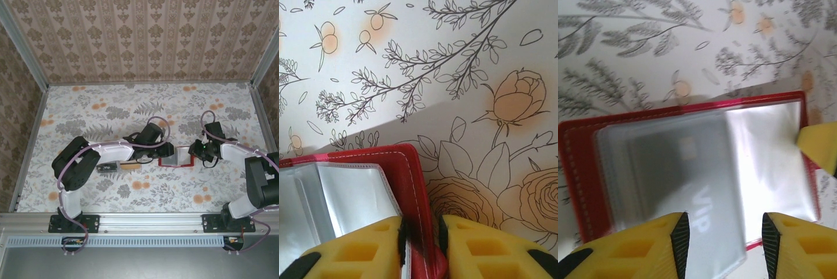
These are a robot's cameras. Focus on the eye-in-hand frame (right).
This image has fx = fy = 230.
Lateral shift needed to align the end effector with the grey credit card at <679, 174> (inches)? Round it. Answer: 1 inch to the left.
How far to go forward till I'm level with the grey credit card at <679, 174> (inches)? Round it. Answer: 1 inch or so.
